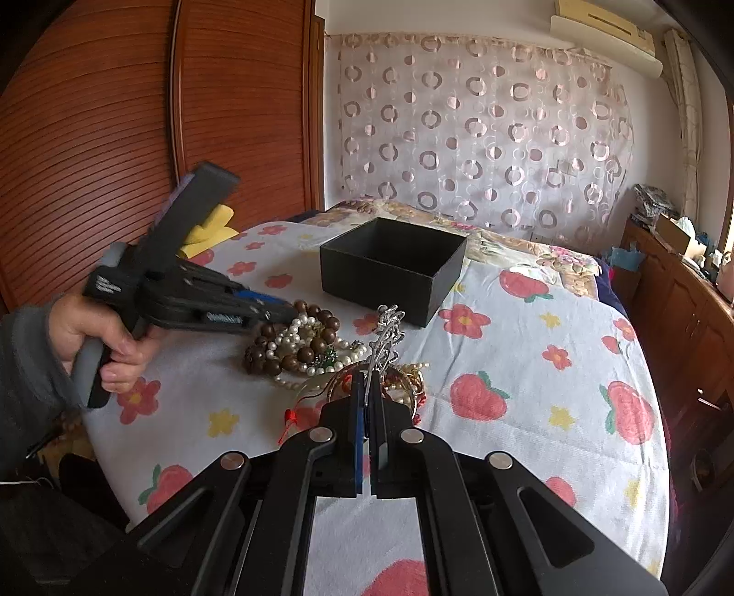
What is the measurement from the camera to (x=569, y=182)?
143.5cm

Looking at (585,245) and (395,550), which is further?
(585,245)

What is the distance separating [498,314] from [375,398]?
9.47 inches

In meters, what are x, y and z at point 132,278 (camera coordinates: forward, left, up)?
(0.120, 0.134, 0.018)

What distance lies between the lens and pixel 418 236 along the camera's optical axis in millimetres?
348

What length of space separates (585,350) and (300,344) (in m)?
0.293

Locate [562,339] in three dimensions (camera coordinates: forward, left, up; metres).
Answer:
(0.254, -0.215, -0.033)

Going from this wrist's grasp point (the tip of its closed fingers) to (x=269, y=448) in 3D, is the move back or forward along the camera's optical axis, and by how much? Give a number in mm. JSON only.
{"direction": "forward", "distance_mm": 37}

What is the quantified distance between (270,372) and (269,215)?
111.4 cm

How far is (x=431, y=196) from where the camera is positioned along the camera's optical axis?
198.8 cm

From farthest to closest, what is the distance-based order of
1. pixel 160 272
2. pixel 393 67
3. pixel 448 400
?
pixel 393 67 > pixel 448 400 > pixel 160 272

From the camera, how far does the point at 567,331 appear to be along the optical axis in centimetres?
26.5

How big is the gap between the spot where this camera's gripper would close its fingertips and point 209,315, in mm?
103

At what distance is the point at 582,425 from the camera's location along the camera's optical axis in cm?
16.7

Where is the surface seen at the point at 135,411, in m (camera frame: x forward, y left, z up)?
(0.171, 0.198, -0.089)

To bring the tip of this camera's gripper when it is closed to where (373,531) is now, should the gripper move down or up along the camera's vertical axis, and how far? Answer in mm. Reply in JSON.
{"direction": "down", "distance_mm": 89}

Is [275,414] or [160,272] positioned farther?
[275,414]

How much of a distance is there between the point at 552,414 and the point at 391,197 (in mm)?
2177

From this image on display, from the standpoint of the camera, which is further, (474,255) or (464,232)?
(464,232)

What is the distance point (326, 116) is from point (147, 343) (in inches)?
94.66

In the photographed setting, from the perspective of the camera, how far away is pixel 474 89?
4.569ft

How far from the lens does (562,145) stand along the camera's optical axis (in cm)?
132.4

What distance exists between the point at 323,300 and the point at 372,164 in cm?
206.8

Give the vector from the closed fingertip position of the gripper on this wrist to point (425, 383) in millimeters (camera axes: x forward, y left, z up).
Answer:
(87, -46, -22)

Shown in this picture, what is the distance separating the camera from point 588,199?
1.406 m

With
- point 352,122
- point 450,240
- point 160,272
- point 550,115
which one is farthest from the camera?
point 352,122

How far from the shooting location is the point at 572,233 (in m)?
1.593
